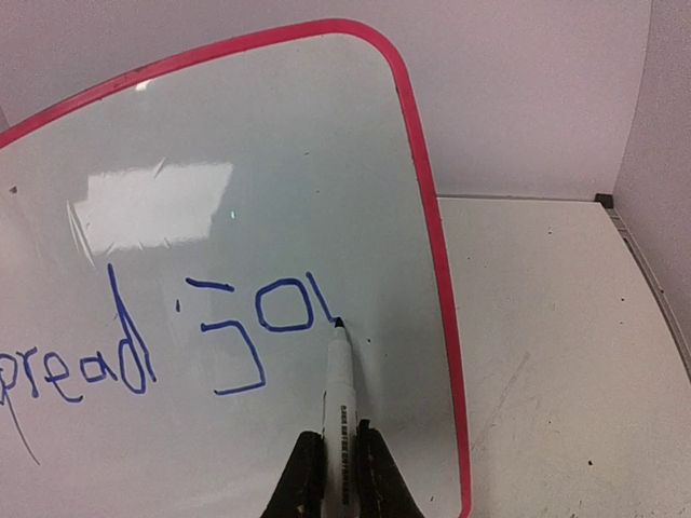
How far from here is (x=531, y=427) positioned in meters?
0.245

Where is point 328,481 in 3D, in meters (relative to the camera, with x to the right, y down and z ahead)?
(-0.002, 0.051, 0.075)

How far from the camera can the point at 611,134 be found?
15.79 inches

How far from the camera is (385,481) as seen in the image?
6.7cm

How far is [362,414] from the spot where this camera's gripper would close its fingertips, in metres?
0.055

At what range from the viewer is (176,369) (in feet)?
0.434

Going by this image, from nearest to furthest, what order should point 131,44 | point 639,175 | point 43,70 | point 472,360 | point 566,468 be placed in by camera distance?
point 566,468, point 472,360, point 639,175, point 131,44, point 43,70

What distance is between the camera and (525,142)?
44.8 centimetres

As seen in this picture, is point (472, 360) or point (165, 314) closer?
point (165, 314)

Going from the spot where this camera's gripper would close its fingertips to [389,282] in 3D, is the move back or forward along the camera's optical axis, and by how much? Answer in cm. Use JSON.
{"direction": "forward", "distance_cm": 4.5}

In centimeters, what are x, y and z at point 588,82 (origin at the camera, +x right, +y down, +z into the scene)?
(32.4, -23.0, 36.7)

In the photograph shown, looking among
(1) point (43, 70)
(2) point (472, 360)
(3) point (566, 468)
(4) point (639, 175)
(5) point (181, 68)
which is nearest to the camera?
(5) point (181, 68)

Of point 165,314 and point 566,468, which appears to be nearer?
point 165,314

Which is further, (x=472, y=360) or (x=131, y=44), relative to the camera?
(x=131, y=44)

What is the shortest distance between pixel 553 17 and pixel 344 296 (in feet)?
1.442

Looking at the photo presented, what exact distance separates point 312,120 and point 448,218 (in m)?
0.363

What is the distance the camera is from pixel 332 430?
8.9cm

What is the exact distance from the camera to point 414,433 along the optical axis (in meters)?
0.153

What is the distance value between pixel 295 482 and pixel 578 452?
26.6 cm

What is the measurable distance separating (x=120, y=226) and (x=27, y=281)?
0.053 metres

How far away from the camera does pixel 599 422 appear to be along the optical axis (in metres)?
0.231

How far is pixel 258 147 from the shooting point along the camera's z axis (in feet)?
0.404

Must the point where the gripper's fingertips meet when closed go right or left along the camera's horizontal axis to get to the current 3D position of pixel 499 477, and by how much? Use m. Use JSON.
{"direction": "right", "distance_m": 0.115}

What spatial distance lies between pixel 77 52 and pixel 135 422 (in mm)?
623

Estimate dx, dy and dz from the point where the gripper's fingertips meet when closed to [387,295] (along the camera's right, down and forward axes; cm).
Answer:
(1.6, -3.8, 4.6)

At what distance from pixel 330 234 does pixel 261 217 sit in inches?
0.99

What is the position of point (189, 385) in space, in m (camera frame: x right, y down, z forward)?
(-0.059, 0.050, 0.134)
